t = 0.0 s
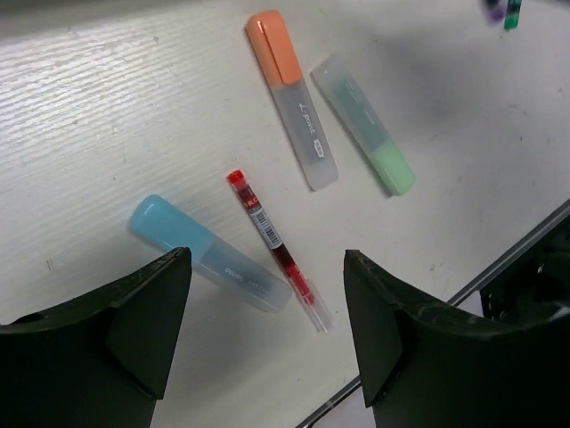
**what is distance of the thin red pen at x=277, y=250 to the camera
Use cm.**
24.1 centimetres.

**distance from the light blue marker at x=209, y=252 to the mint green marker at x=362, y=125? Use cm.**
Estimated: 14.1 centimetres.

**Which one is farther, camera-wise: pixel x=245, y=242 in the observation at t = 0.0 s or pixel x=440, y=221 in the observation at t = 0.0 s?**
It's pixel x=440, y=221 in the observation at t = 0.0 s.

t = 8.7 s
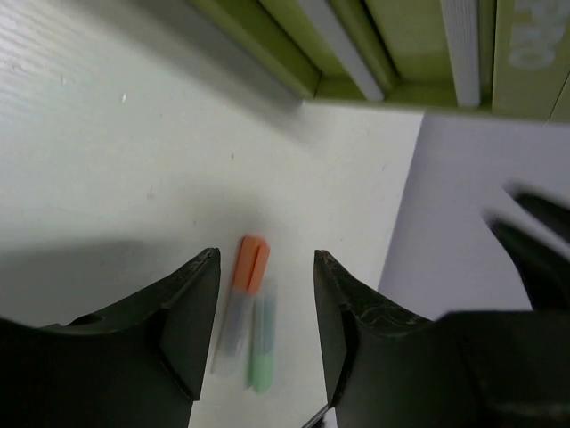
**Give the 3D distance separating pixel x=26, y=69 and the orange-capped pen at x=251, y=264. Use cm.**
It's about 18.7 centimetres.

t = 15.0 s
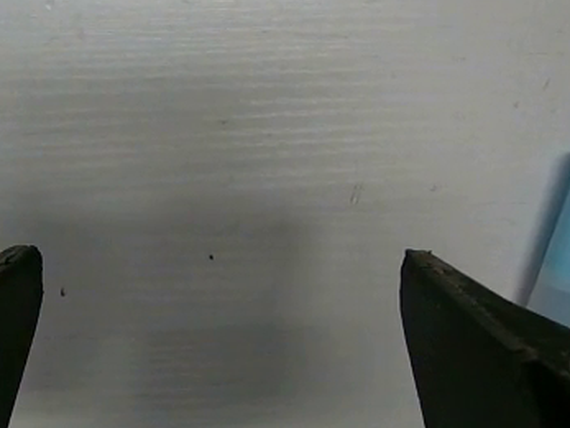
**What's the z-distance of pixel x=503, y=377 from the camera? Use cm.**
The depth is 9.2 centimetres.

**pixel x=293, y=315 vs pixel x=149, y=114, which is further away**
pixel x=293, y=315

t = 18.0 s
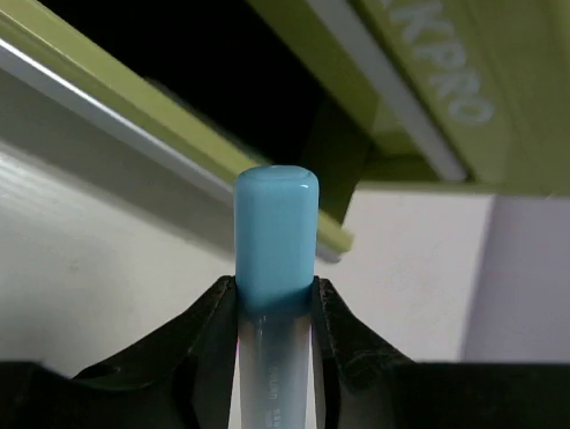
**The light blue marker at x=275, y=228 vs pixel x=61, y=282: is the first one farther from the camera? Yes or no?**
No

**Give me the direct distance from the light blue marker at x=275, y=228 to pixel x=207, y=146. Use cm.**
Looks like 6.5 centimetres.

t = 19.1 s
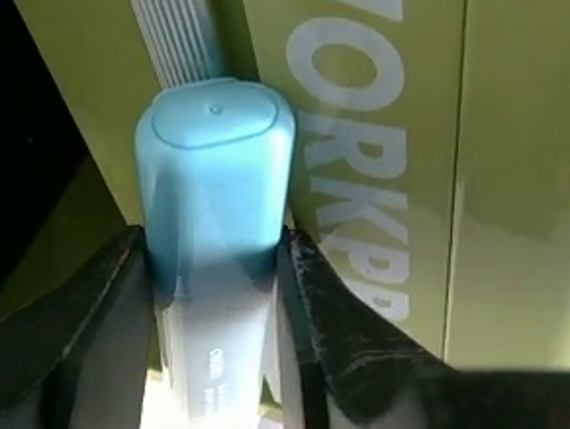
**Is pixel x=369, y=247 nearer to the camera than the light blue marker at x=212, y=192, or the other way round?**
The light blue marker at x=212, y=192 is in front.

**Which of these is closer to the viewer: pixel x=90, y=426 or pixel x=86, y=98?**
It looks like pixel x=90, y=426 is nearer.

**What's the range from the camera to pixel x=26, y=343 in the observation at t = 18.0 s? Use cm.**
21.1 centimetres or so.

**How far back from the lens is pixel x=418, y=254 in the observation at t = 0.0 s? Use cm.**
The depth is 31.1 centimetres.

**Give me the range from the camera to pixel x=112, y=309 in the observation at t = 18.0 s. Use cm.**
Roughly 24.2 centimetres.

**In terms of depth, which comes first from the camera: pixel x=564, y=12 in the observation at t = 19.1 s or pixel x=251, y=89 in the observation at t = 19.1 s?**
Pixel x=564, y=12 in the observation at t = 19.1 s is nearer.

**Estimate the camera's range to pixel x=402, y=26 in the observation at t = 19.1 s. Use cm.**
Somewhere near 9.8 centimetres.

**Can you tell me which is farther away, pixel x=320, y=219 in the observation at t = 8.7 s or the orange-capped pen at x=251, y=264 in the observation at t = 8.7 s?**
pixel x=320, y=219 in the observation at t = 8.7 s

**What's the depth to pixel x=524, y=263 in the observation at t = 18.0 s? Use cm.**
Around 67.3 centimetres.

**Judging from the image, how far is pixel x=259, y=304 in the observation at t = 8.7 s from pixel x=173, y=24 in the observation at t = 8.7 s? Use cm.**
22.6 centimetres

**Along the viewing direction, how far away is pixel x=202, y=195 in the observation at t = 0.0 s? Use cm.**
21.9 centimetres from the camera.

